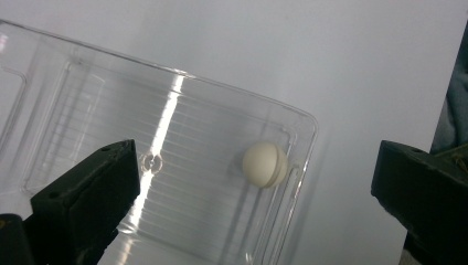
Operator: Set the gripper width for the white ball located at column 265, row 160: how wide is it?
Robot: roughly 3.7 centimeters
